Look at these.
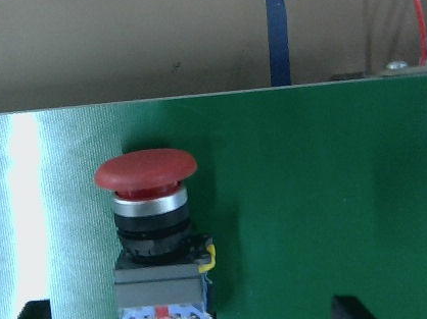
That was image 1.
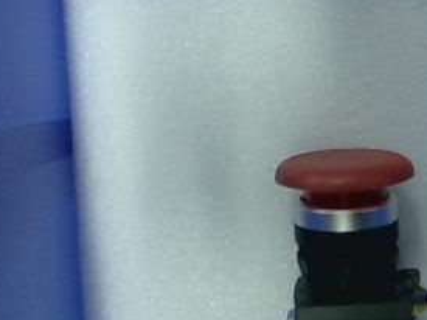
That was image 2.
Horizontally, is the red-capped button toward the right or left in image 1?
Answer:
left
